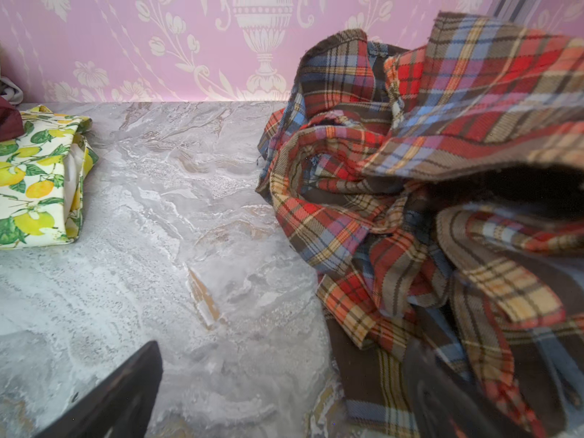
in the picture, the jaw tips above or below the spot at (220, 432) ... above
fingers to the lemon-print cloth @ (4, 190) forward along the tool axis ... 13.6 centimeters
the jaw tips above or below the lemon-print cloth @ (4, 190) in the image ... below
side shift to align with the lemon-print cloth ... left: 23.3 centimeters
